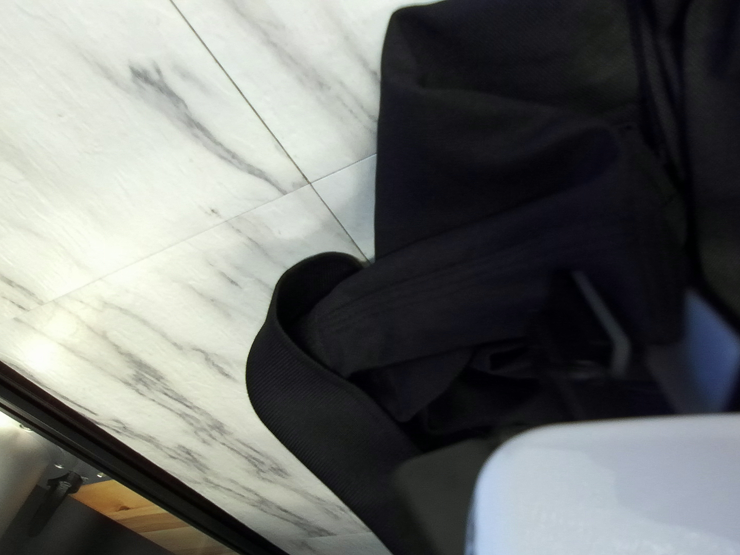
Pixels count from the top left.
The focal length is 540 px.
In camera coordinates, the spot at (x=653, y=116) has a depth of 0.159 meters.
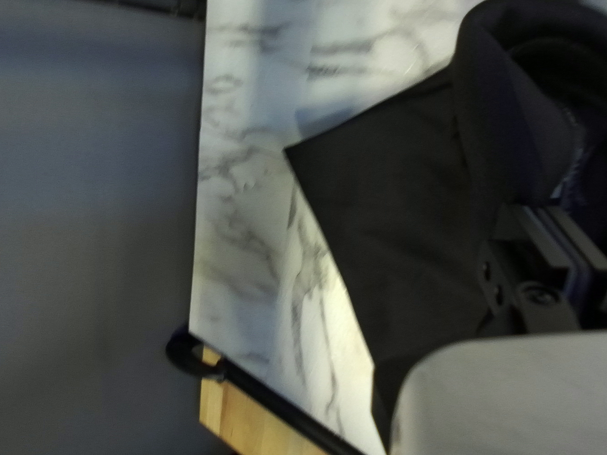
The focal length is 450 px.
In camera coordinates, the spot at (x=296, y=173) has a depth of 0.491 meters.
